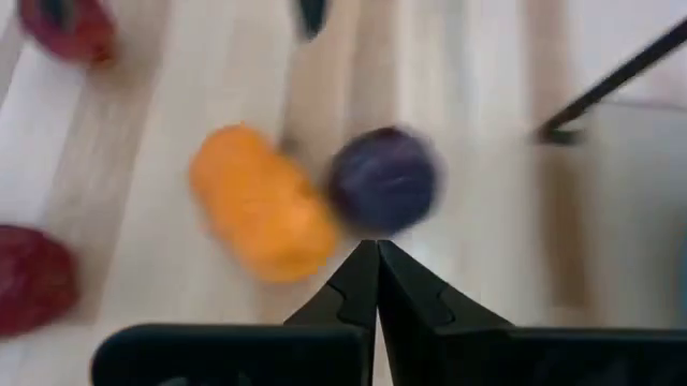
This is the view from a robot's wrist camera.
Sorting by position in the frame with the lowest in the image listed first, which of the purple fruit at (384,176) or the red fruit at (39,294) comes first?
The red fruit
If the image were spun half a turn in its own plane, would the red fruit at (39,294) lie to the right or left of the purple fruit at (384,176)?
Right
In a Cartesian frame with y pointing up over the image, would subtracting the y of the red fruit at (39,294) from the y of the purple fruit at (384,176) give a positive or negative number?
Positive
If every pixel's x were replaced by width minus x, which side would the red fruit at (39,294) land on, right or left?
Right
